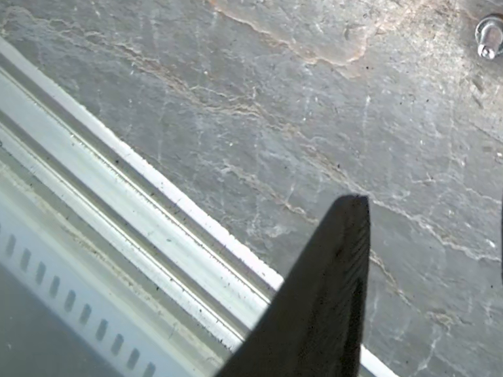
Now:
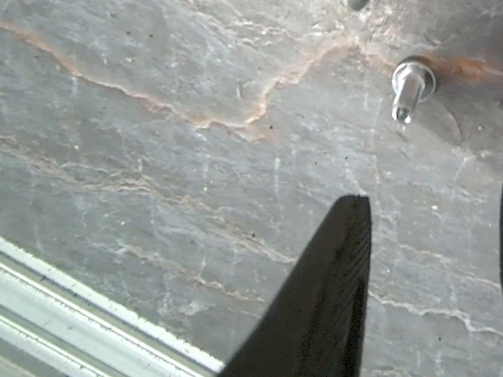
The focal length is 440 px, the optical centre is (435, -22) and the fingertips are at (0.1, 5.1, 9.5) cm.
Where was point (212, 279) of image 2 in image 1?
[297, 204]
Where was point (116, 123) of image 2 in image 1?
[241, 54]
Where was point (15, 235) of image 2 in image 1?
[142, 147]
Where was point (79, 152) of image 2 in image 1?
[207, 77]
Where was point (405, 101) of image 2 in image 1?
[484, 53]
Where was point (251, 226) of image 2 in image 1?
[338, 157]
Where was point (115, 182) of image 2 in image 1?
[231, 106]
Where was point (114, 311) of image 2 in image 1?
[209, 228]
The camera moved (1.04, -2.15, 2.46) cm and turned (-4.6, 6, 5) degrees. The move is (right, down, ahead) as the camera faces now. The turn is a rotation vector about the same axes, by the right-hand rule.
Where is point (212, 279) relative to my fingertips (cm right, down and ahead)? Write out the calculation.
In image 1: (297, 204)
Lens distortion: small
Corrected for the turn = (297, 204) rotated by (4.6, -6, -5) degrees = (270, 181)
Disparity in y = 181 - 279 = -98 px
Pixels from centre = 181 - (-22) = 203 px
Depth = (focal length * move down - pixels from centre * move ahead) / disparity = (440 * (-2.15) - 203 * 2.46) / (-98) = (-946 - 499.38) / (-98) = -1445.38 / (-98) = 14.7 cm
Right of the camera ~ -7.5 cm
Down from the camera ~ 9.4 cm
From the fingertips = (right, down, depth) - fingertips = (-7.5, 9.4, 14.7) - (0.1, 5.1, 9.5) = (-7.6, 4.3, 5.2) cm
Would the fingertips close on that exact spot? no
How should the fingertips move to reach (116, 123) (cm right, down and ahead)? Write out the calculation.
In image 1: (241, 54)
Lens distortion: small
Corrected for the turn = (241, 54) rotated by (4.6, -6, -5) degrees = (192, 40)
Disparity in y = 40 - 123 = -83 px
Pixels from centre = 40 - (-22) = 62 px
Depth = (focal length * move down - pixels from centre * move ahead) / disparity = (440 * (-2.15) - 62 * 2.46) / (-83) = (-946 - 152.52) / (-83) = -1098.52 / (-83) = 13.2 cm
Right of the camera ~ -9.6 cm
Down from the camera ~ 4.1 cm
From the fingertips = (right, down, depth) - fingertips = (-9.6, 4.1, 13.2) - (0.1, 5.1, 9.5) = (-9.7, -1.0, 3.7) cm
Would the fingertips close on that exact spot? no
